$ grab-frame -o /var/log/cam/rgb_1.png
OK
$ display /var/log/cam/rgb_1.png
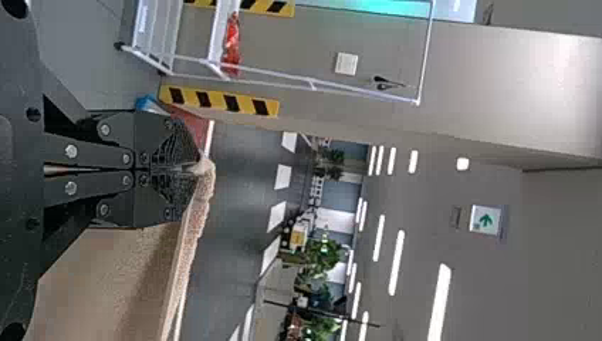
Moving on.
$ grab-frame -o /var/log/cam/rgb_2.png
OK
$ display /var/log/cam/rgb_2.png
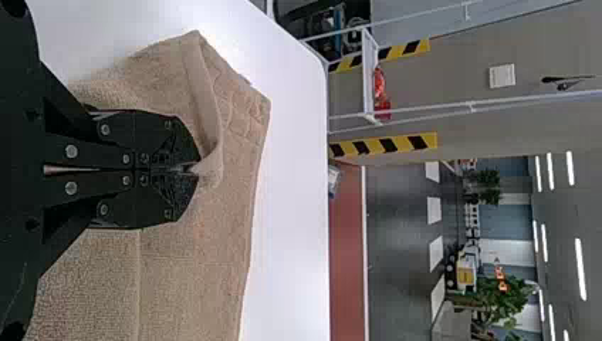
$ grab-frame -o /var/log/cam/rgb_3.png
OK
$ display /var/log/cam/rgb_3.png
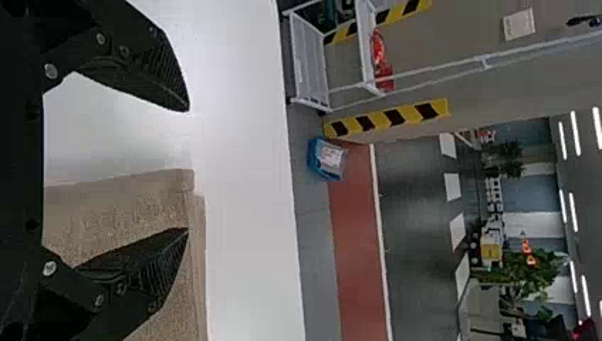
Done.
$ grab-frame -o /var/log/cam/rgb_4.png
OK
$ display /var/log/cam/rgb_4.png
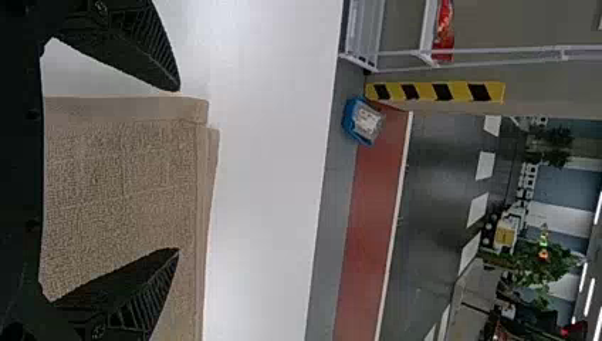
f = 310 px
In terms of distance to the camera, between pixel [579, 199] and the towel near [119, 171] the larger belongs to pixel [579, 199].
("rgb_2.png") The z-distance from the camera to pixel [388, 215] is 3.75 meters.
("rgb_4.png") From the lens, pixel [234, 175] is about 0.30 meters away.
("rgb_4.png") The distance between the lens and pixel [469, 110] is 2.05 meters.
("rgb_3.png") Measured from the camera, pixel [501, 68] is 1.54 meters away.
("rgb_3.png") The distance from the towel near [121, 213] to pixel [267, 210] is 0.17 meters.
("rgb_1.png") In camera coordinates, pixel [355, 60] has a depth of 1.82 meters.
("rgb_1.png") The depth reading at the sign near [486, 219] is 2.58 meters.
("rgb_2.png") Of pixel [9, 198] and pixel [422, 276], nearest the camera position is pixel [9, 198].
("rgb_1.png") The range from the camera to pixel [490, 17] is 3.55 meters.
